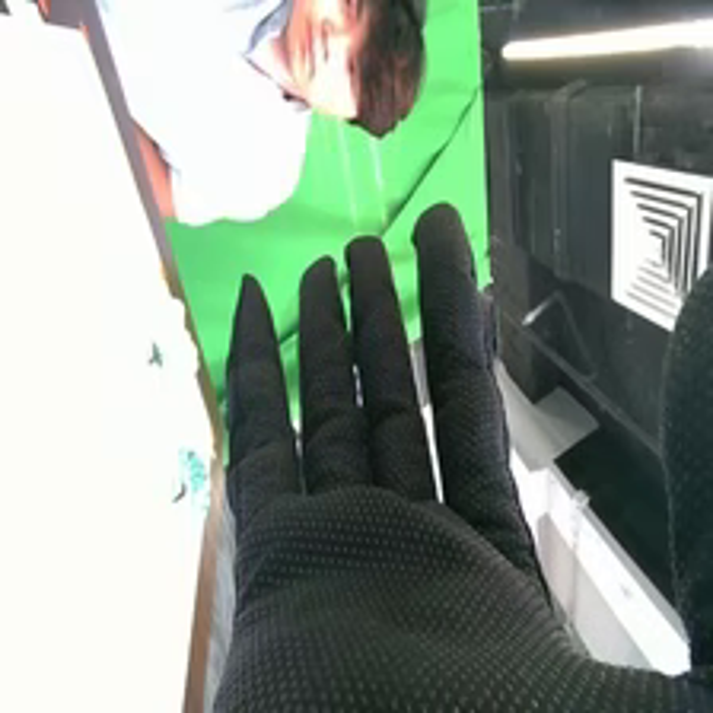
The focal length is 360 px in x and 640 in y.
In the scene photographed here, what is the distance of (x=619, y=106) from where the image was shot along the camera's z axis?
73.27 inches

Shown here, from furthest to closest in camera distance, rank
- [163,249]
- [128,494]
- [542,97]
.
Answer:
[542,97] > [163,249] > [128,494]

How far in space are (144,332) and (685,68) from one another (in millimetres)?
2202

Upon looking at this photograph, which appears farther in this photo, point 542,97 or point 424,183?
point 542,97

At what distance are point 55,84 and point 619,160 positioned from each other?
2.347m

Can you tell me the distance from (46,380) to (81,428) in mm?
28

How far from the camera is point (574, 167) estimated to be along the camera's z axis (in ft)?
7.055

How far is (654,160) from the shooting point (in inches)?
69.06

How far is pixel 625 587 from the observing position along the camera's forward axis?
8.059ft

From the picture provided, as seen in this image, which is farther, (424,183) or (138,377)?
(424,183)

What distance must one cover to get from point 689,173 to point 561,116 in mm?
698

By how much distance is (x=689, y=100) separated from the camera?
5.251 ft

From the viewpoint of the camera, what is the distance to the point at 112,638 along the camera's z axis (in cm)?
22.3

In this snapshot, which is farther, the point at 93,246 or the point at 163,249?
the point at 163,249

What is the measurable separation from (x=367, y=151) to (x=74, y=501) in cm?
111.4

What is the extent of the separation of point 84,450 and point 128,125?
0.915 ft

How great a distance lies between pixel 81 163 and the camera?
0.980ft

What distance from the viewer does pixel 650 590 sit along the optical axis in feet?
7.703

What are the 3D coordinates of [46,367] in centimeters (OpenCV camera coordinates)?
(-19.0, 0.5, 21.5)

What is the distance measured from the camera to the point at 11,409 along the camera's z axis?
0.613ft

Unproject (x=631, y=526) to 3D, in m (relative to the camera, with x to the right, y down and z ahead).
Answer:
(1.992, 0.713, 2.611)

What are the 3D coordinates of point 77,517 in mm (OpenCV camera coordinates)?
(-171, 56, 216)

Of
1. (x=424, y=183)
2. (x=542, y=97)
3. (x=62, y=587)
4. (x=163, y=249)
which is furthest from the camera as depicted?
(x=542, y=97)
